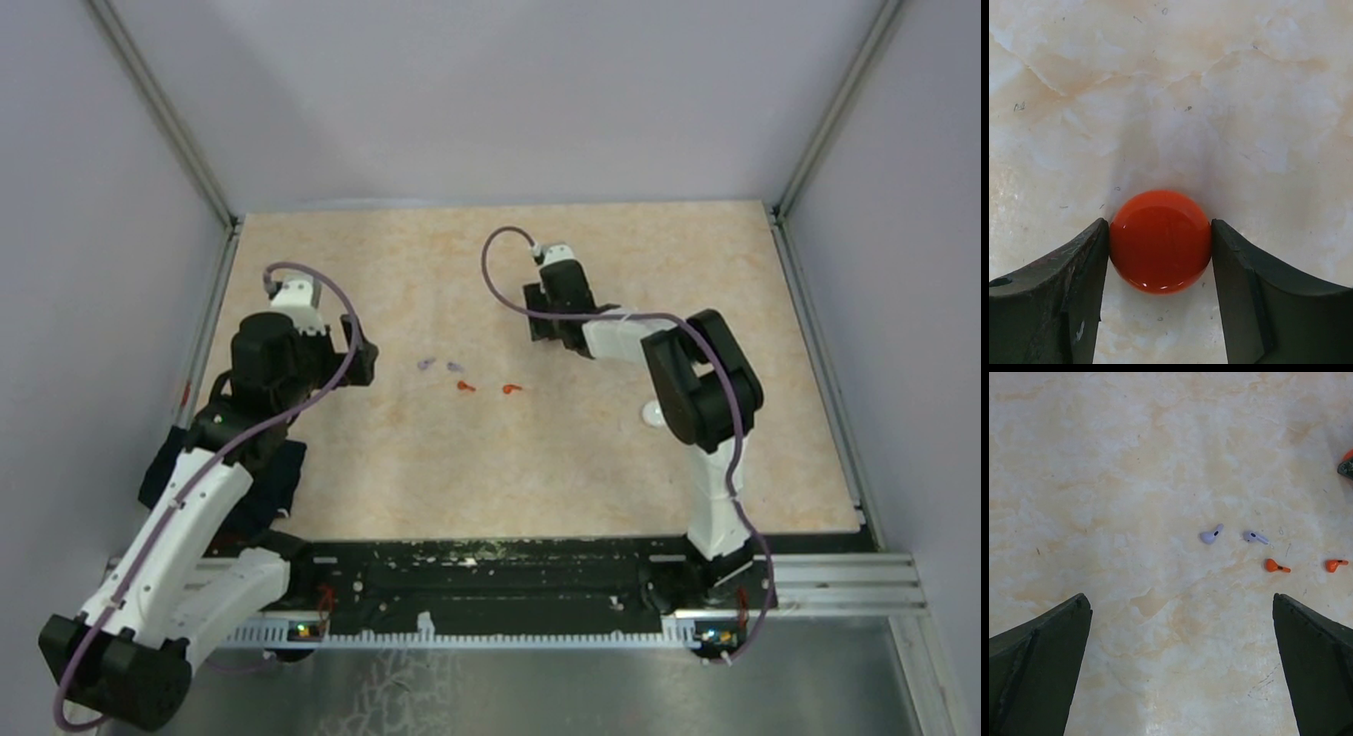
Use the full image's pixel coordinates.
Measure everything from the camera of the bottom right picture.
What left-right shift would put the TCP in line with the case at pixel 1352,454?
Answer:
Centering the tool tip on the case at pixel 1352,454 calls for a sideways translation of 0.23 m to the right.
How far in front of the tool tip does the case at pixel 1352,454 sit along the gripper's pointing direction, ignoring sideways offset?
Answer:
The gripper's remaining advance to be level with the case at pixel 1352,454 is 0.30 m.
